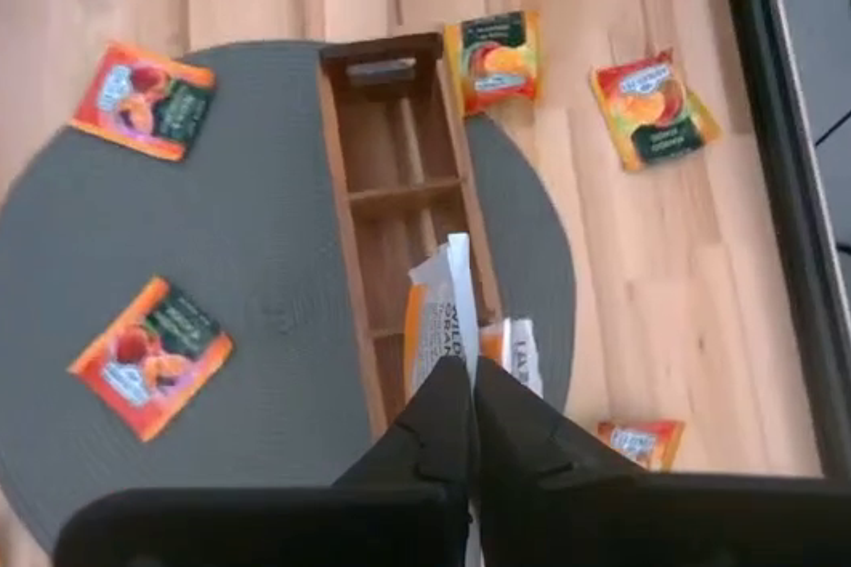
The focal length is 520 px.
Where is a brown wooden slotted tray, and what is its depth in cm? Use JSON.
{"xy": [391, 119], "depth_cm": 33.7}
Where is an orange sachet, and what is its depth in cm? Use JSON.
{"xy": [153, 359], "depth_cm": 30.9}
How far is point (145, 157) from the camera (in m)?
0.33
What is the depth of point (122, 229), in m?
0.33
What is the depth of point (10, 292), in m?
0.32
